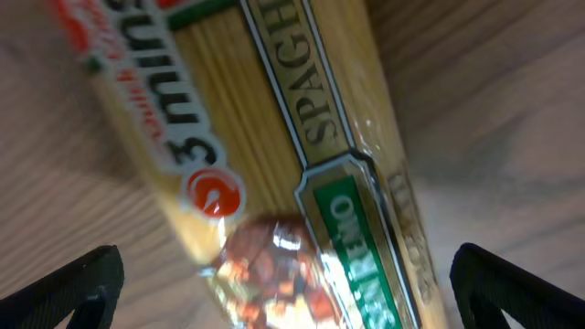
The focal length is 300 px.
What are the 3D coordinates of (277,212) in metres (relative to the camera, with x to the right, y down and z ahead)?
(-0.004, 0.015, 0.091)

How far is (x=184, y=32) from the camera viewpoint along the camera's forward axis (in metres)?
0.072

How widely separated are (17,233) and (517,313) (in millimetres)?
184

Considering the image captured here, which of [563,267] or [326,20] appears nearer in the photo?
[326,20]

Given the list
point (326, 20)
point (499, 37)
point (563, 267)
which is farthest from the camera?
point (563, 267)

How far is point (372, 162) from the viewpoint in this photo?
89 mm

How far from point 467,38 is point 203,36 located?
87 mm

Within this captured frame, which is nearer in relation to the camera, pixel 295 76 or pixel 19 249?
pixel 295 76

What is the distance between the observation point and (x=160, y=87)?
7.8cm

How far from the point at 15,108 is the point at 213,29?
0.313 ft

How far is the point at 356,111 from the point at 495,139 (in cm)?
6.4

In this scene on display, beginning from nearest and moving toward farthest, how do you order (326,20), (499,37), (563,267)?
1. (326,20)
2. (499,37)
3. (563,267)

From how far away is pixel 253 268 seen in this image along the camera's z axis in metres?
0.098

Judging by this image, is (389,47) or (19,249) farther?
(19,249)

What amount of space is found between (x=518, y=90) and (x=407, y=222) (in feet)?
0.207

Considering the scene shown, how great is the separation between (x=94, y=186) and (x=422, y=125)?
133 mm

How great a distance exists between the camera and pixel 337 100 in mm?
83

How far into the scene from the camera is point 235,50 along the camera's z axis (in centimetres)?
7.5

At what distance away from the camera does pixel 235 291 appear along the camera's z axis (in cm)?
10.3

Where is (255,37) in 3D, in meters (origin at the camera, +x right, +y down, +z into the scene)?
(-0.009, -0.032, 0.075)

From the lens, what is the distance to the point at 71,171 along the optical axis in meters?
0.120

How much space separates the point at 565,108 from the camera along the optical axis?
0.107 meters

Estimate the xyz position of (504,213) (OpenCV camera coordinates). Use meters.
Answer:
(0.088, 0.021, 0.121)
